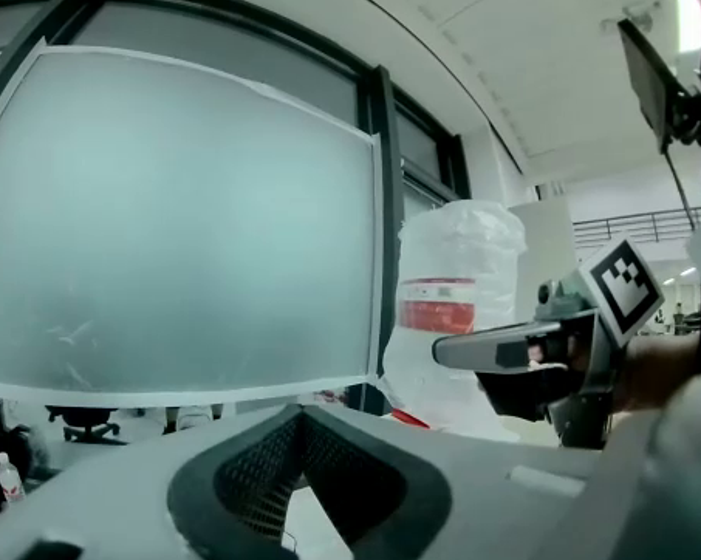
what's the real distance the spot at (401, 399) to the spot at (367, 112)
1478 millimeters
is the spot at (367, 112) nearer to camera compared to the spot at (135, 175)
No
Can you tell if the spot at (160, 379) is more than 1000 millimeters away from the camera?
No
